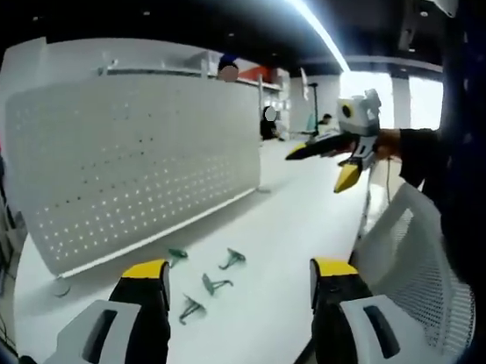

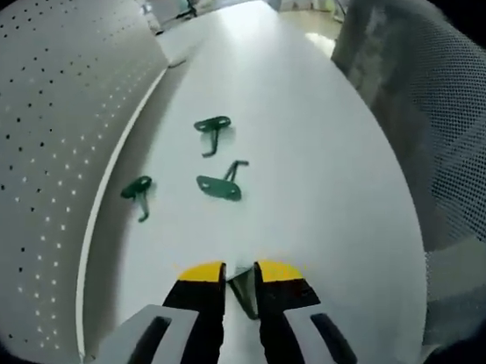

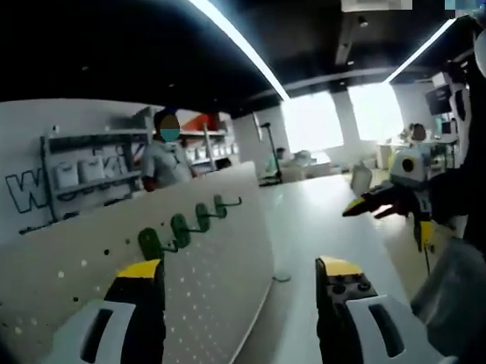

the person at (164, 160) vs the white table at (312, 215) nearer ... white table
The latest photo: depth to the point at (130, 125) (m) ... 2.539
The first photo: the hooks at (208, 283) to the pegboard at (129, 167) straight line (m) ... 0.266
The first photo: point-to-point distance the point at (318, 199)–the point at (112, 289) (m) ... 0.610
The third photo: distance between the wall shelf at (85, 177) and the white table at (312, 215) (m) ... 2.079
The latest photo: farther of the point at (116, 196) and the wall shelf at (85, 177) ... point at (116, 196)
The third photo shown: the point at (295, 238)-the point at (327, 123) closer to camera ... point at (295, 238)
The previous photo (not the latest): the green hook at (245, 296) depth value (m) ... 0.122
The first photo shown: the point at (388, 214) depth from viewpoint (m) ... 0.267
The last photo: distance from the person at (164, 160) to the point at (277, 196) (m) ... 0.984
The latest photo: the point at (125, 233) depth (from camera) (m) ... 0.146
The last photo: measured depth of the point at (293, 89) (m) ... 4.887
